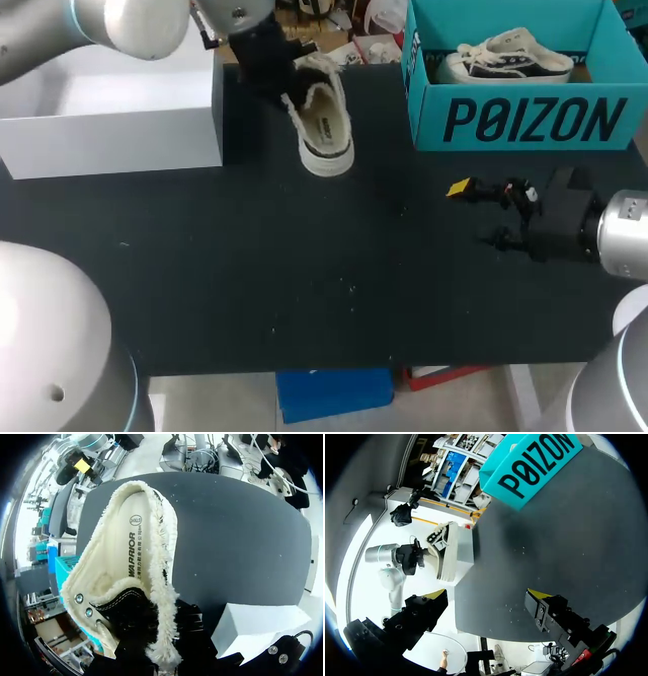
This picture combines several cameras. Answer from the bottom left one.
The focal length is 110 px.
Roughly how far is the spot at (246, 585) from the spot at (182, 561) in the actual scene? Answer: roughly 20.3 cm
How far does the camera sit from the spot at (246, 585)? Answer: roughly 22.3 cm
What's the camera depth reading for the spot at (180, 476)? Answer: roughly 27.4 cm
